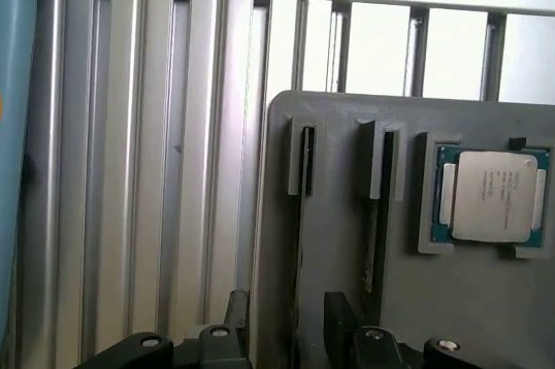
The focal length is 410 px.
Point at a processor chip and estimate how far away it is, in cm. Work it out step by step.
Position in the image: (495, 180)
Opposite edges: (492, 241), (496, 151)
Span in pixels = √((496 − 492)² + (241 − 151)²) = 90 px
Actual span ≈ 4.2 cm
Depth = focal length × actual span ÷ span in pixels = 410 × 4.2 ÷ 90 = 19.1 cm
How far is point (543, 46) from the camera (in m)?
0.205
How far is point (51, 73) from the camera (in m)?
0.205
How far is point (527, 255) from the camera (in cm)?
19.3
